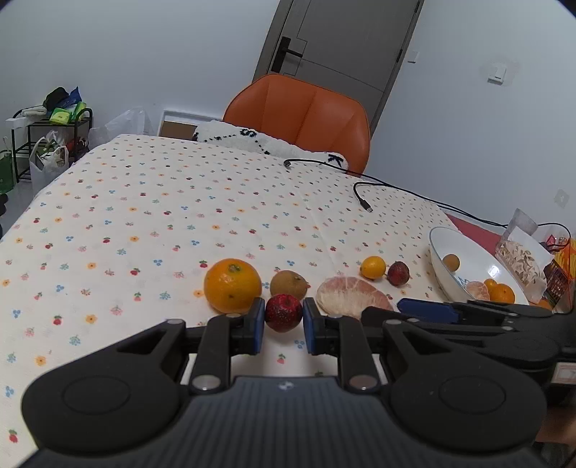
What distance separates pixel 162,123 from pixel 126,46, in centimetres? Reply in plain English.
The distance is about 59.9 cm.
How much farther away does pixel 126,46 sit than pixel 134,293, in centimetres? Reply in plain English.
Around 90.8 cm deeper.
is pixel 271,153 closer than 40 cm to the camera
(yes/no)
No
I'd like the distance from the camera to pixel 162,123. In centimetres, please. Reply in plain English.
I'd say 137.5 cm.
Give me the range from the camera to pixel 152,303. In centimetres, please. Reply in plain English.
Somewhere near 16.6 cm.
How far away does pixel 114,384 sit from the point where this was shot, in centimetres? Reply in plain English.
Approximately 5.0 cm.
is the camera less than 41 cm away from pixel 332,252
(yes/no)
Yes
